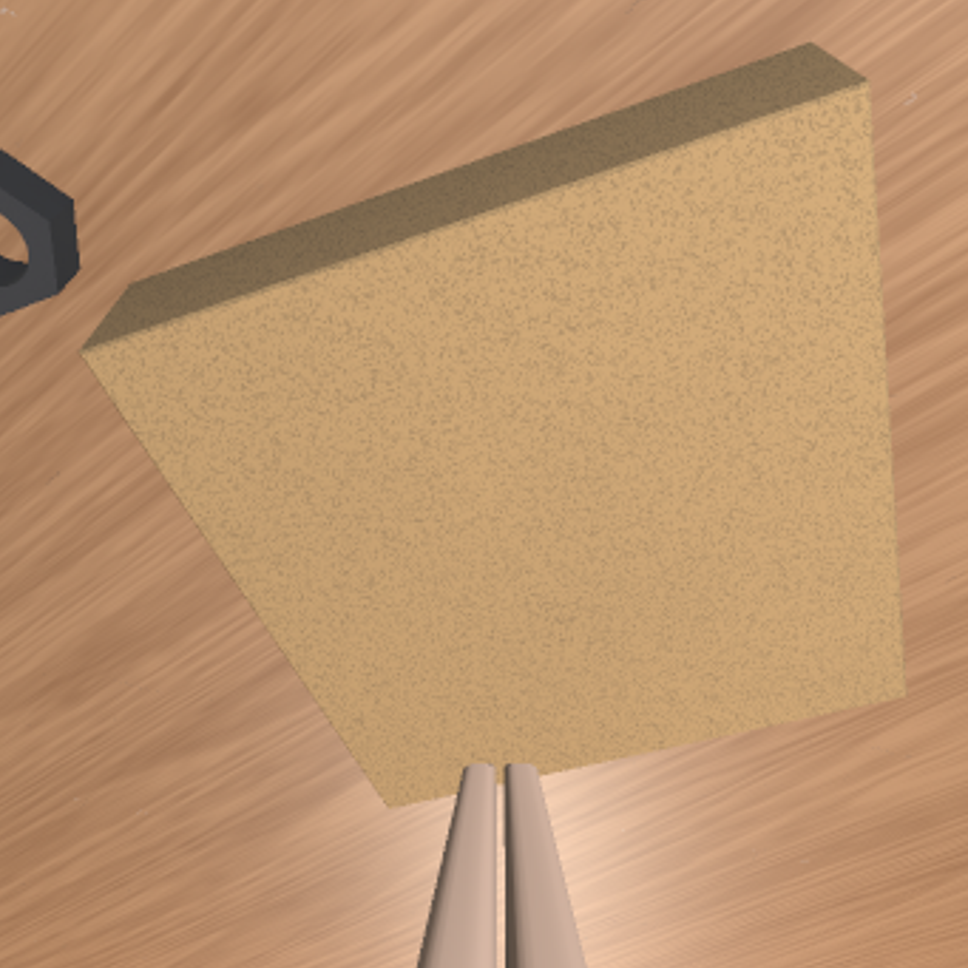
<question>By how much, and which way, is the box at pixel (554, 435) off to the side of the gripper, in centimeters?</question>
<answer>right: 1.5 centimeters</answer>
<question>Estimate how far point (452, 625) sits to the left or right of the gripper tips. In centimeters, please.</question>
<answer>left: 1.3 centimeters</answer>
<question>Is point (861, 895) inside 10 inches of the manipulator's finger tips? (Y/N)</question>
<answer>N</answer>
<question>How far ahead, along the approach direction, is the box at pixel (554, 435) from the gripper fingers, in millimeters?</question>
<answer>122 millimeters</answer>
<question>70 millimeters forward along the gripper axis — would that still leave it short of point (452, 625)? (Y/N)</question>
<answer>Y</answer>
